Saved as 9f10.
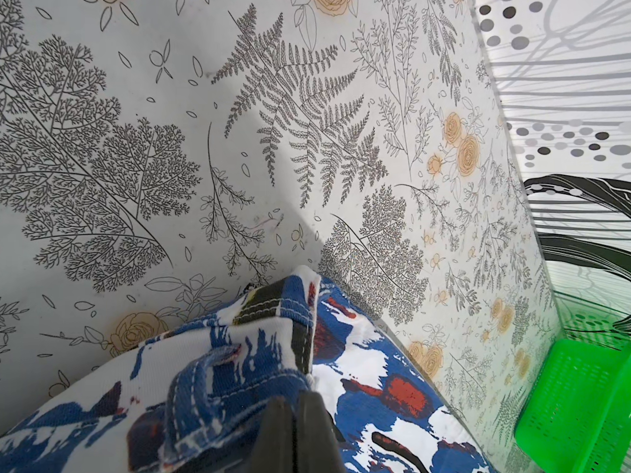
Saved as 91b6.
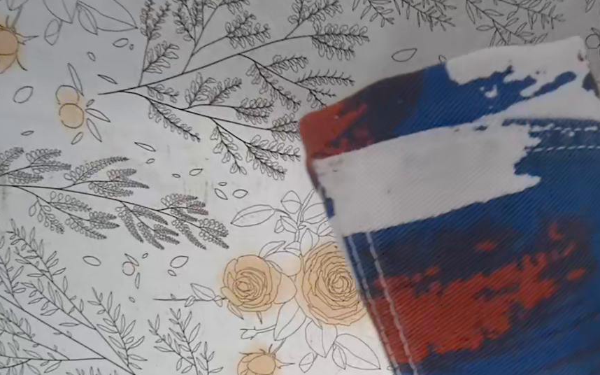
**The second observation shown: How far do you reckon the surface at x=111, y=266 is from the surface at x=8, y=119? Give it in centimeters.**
about 7.3 cm

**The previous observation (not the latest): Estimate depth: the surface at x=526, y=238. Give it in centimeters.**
about 49.6 cm

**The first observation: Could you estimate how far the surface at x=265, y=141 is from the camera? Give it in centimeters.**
about 20.6 cm

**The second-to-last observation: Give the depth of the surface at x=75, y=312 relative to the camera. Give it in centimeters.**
about 16.0 cm

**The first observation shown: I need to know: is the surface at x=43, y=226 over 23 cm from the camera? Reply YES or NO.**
NO

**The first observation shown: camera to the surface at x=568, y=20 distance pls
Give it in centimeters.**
about 29.5 cm

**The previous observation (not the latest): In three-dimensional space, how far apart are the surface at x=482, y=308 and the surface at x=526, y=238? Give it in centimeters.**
about 12.7 cm

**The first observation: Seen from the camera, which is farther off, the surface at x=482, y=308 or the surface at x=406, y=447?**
the surface at x=482, y=308

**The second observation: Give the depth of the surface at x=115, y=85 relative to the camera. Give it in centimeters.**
about 24.7 cm

